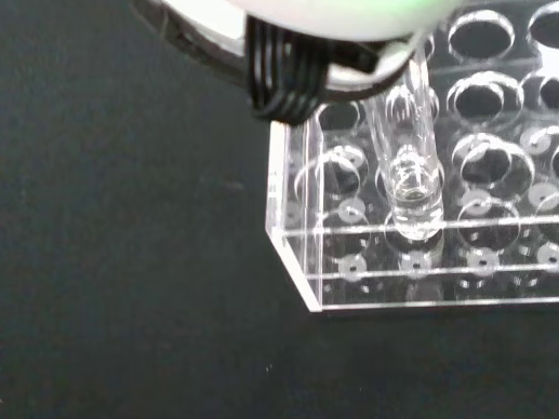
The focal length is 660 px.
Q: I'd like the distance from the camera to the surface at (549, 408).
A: 22.1 centimeters
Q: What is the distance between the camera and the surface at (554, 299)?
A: 23.6 centimeters
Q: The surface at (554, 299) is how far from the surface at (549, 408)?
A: 3.8 centimeters
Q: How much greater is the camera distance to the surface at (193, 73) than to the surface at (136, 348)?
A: 5.7 centimeters
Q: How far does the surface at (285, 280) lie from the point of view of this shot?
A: 26.3 centimeters
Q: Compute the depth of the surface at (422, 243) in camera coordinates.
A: 24.8 centimeters
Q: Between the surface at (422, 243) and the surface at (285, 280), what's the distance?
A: 5.6 centimeters
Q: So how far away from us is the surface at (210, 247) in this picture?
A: 27.8 centimeters
